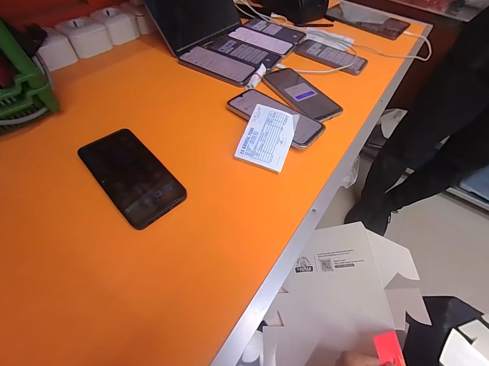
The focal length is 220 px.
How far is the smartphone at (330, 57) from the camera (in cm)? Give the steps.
Edges: (297, 45), (363, 68)
Actual span parallel to the image plane ≈ 17.4 cm
Span in pixels = √((363 - 297)² + (68 - 45)²) = 70 px
Distance from the camera = focal length × actual span / span in pixels = 220 × 17.4 / 70 = 54.7 cm
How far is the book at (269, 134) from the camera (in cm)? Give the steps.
Edges: (277, 109), (257, 165)
Actual span parallel to the image plane ≈ 9.5 cm
Span in pixels = √((277 - 257)² + (165 - 109)²) = 59 px
Distance from the camera = focal length × actual span / span in pixels = 220 × 9.5 / 59 = 35.4 cm
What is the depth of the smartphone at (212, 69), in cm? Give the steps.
Edges: (184, 53), (249, 78)
Actual span parallel to the image plane ≈ 15.0 cm
Span in pixels = √((249 - 184)² + (78 - 53)²) = 70 px
Distance from the camera = focal length × actual span / span in pixels = 220 × 15.0 / 70 = 47.1 cm
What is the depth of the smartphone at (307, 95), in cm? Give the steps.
Edges: (271, 72), (331, 118)
Actual span parallel to the image plane ≈ 15.2 cm
Span in pixels = √((331 - 271)² + (118 - 72)²) = 76 px
Distance from the camera = focal length × actual span / span in pixels = 220 × 15.2 / 76 = 44.0 cm
